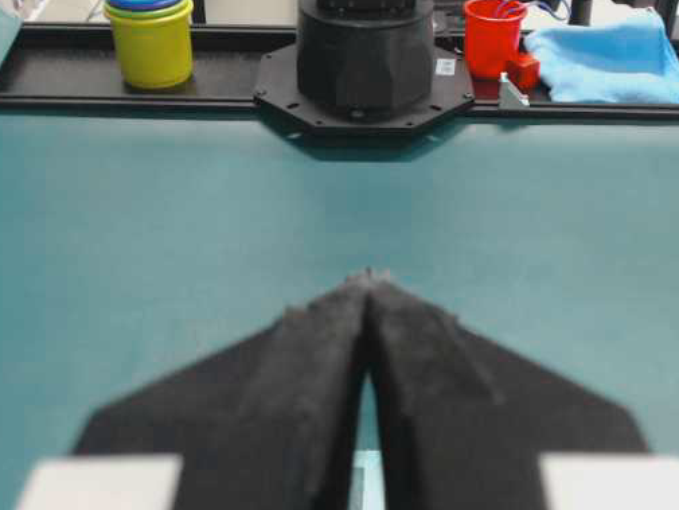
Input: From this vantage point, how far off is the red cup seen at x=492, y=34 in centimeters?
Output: 84.7 centimetres
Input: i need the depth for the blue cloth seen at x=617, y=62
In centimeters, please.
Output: 90.3 centimetres
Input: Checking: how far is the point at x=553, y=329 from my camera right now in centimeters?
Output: 57.3 centimetres
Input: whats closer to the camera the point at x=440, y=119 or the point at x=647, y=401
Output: The point at x=647, y=401
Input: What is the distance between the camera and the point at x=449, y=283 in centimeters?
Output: 61.8 centimetres
